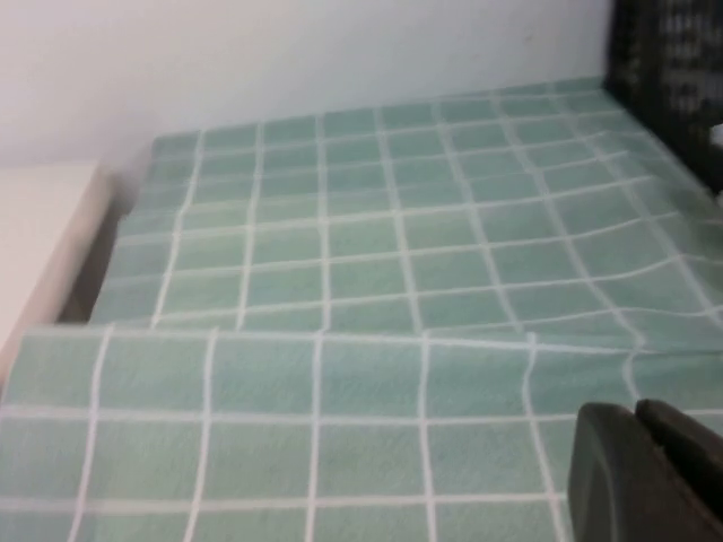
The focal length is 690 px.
[request] please estimate depth for the spot @ (672, 69)
Report lengths in cm. Digits only.
[reply] 47.8
[request] Please determine how far apart the spot at pixel (625, 111) and the spot at pixel (409, 487) are. Report lengths in cm. Digits only.
[reply] 39.1
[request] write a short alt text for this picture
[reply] a pale green cloth with a white grid pattern spread over a flat surface next to a plain light wall.
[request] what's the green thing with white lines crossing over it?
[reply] a checked cloth
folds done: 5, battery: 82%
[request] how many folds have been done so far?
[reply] 5 folds have been done so far.
[request] How much is the distance from the spot at pixel (24, 363) to the spot @ (672, 69)? Report lengths in cm. Digits only.
[reply] 44.2
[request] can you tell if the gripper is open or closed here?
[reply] no, only a dark part at the bottom right corner is visible, so i can't tell if it's open or closed.
